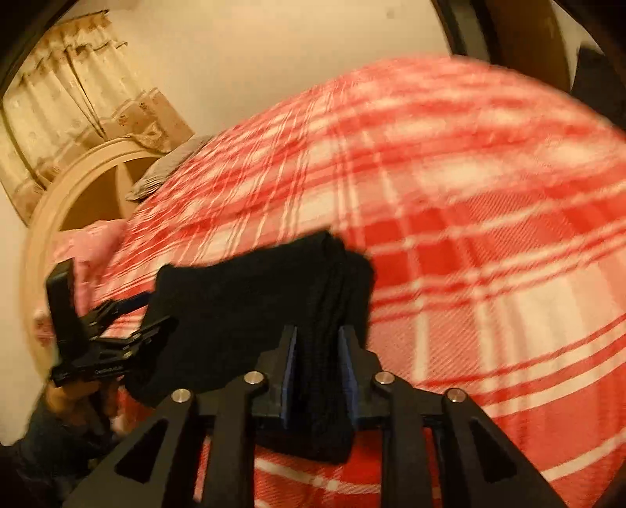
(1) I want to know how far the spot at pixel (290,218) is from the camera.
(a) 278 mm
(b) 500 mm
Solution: a
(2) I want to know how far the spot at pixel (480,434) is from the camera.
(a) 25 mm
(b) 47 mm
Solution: b
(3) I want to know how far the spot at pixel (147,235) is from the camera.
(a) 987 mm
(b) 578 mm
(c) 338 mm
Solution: b
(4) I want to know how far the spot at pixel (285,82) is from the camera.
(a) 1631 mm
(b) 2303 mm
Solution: a
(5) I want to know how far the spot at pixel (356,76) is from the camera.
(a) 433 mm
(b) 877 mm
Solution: b
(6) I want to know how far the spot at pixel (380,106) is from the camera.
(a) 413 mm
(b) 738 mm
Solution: a
